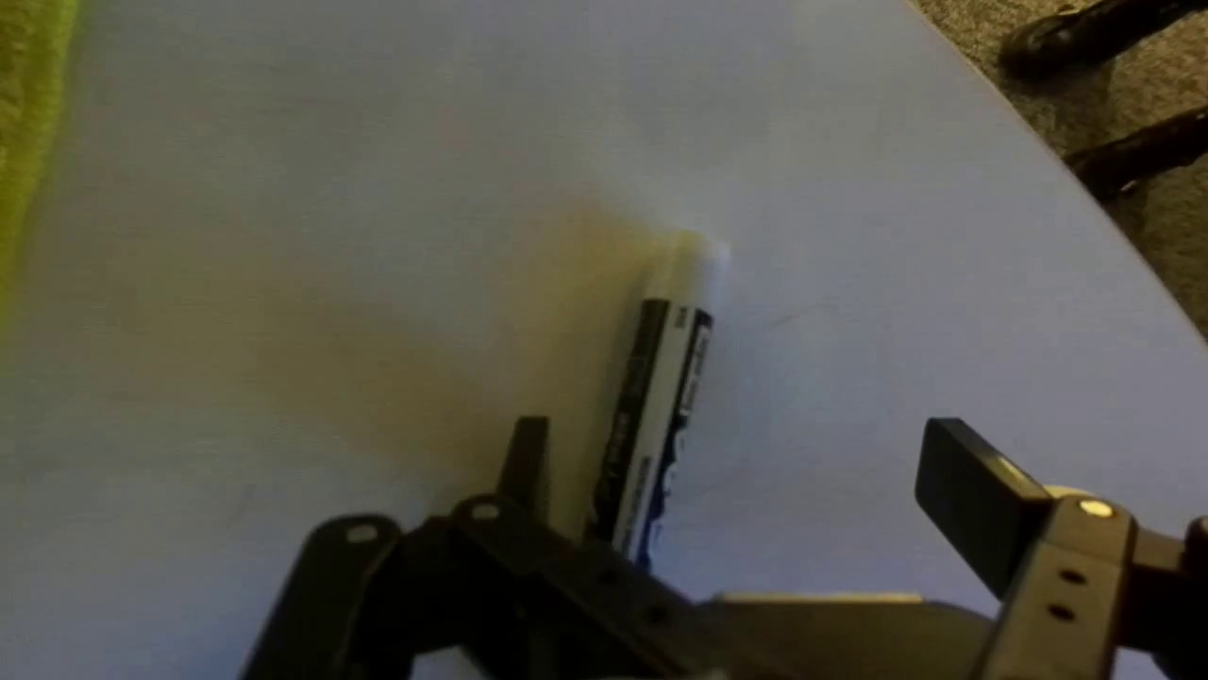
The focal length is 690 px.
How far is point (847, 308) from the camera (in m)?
0.19
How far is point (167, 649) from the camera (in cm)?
14.6
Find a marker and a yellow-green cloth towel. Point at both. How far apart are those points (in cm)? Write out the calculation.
Marker: at (644, 450), depth: about 16.5 cm
Yellow-green cloth towel: at (35, 34), depth: about 14.9 cm
Offset across the image: about 16.0 cm
Depth offset = 16.5 - 14.9 = 1.6 cm
Total distance = sqrt(offset across the image^2 + depth offset^2) = sqrt(16.0^2 + 1.6^2) = 16.1 cm
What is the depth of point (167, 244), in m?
0.15
